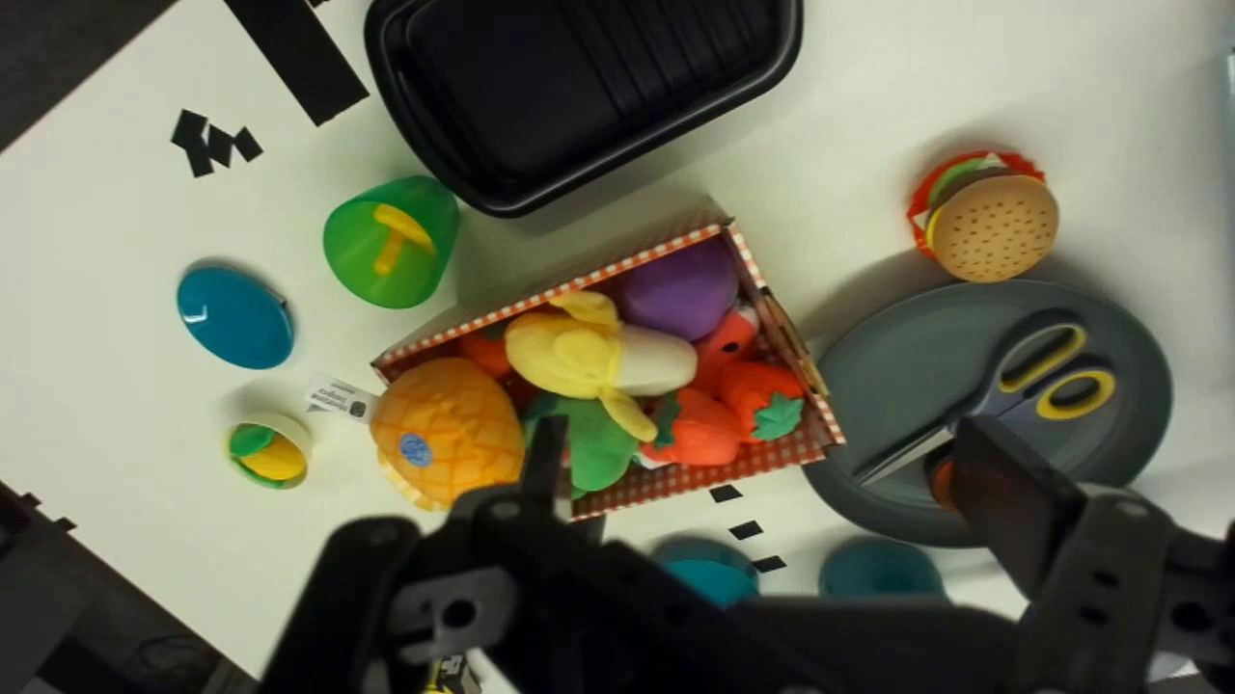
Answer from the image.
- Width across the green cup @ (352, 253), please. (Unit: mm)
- ~89 mm
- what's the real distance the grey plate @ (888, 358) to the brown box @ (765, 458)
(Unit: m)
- ~0.129 m
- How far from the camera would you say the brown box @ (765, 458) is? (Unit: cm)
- ~47.5 cm
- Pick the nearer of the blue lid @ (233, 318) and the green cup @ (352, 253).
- the green cup
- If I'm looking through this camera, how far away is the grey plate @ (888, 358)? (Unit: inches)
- ~20.5 in
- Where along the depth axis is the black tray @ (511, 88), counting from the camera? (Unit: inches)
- ~18.0 in
